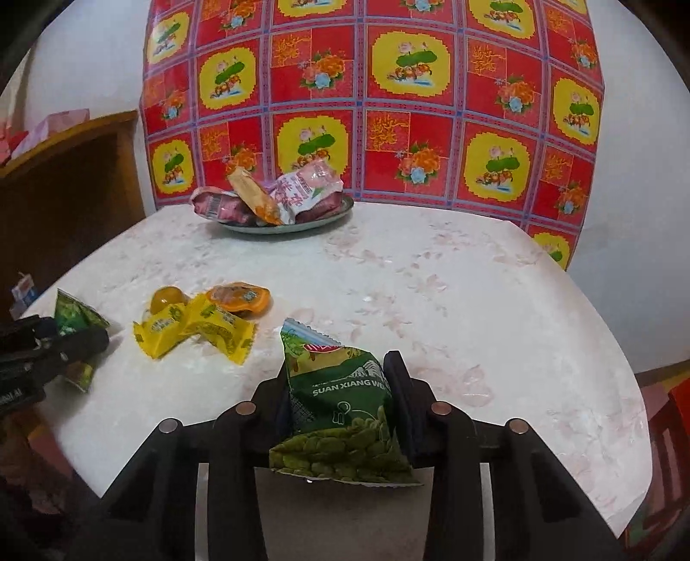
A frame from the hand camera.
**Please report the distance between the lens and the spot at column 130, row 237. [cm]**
The camera is 30.0 cm from the spot at column 130, row 237.

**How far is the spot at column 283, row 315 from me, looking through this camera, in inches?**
I'd say 6.6 in.

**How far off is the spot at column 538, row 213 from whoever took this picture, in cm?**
Maybe 35.9 cm.

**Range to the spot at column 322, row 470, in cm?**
Its depth is about 6.7 cm.

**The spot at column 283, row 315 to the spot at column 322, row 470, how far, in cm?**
11.4 cm

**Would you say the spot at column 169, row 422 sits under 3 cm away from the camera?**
Nope.

